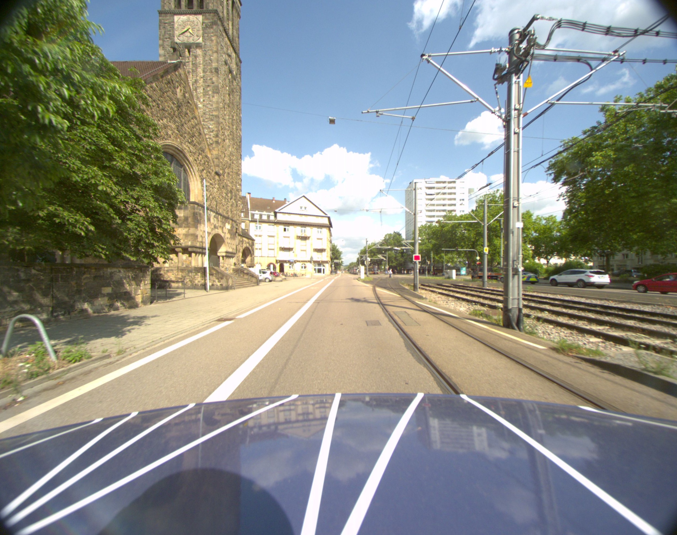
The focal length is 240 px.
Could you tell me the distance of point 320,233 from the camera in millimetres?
75062

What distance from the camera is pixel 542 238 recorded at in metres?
69.4

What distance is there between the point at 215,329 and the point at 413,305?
790 cm

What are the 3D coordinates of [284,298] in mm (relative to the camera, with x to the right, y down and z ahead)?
(-3301, 1899, 14715)

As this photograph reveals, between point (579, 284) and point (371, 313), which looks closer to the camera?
point (371, 313)

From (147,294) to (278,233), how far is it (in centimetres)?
6097

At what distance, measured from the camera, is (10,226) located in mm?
5979

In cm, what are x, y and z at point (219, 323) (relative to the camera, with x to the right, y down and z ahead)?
(-399, 188, 808)

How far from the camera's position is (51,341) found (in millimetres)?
5736

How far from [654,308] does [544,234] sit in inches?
2995

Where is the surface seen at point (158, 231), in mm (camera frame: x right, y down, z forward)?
(-7584, -1489, 10292)

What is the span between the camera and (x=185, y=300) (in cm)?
1346

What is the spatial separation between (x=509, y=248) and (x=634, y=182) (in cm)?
2522

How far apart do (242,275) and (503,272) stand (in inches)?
930

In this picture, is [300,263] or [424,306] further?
[300,263]

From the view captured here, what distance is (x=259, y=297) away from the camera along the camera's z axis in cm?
1511

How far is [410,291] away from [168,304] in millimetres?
14754

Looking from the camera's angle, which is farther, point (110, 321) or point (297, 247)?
point (297, 247)

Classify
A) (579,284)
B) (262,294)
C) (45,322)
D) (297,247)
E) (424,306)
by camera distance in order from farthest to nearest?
(297,247)
(579,284)
(262,294)
(424,306)
(45,322)

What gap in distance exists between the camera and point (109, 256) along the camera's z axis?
823 centimetres

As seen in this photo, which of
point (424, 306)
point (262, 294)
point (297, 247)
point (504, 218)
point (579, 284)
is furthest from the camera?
point (297, 247)

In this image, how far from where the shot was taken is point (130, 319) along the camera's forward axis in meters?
8.21

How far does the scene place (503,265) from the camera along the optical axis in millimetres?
6315
